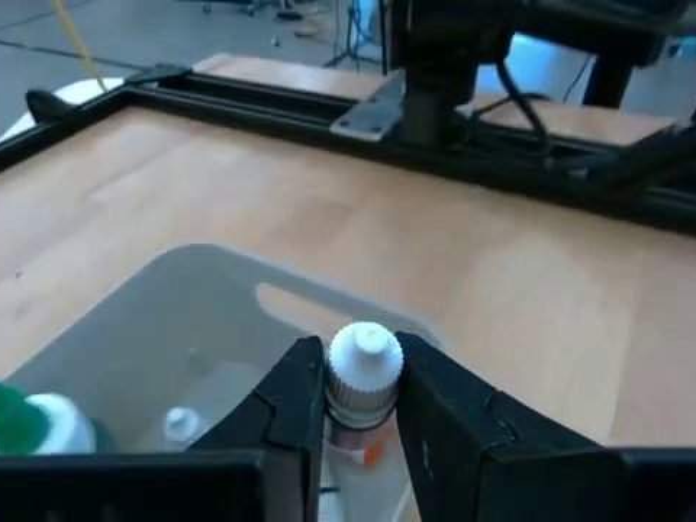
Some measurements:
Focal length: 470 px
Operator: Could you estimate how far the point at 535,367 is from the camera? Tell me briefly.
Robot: 250 millimeters, roughly.
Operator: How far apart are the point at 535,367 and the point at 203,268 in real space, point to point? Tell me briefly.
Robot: Roughly 175 millimeters in a straight line.
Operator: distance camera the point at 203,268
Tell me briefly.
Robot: 211 millimeters.
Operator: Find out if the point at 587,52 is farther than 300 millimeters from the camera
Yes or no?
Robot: Yes.
